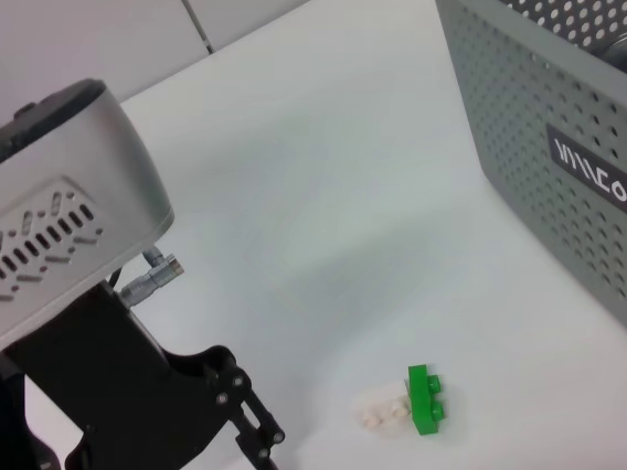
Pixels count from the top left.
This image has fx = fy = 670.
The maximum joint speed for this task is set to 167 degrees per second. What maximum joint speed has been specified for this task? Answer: 167 degrees per second
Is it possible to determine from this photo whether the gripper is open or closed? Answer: No, the ends of the gripper's jaws are not clearly visible, so its state cannot be determined.
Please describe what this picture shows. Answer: The picture shows a white surface with toy bricks and a perforated grey bin on it, viewed beside part of a black and silver robotic gripper.
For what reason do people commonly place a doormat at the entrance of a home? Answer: A doormat allows people to wipe dirt and moisture from their shoes before entering.
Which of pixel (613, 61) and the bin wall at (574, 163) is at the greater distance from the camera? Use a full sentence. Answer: Out of pixel (613, 61) and the bin wall at (574, 163), the one further from the camera is pixel (613, 61).
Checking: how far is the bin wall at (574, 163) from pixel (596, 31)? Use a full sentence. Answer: The 3D distance between the bin wall at (574, 163) and pixel (596, 31) comes to 20.2 centimeters.
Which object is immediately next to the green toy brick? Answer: A white toy brick
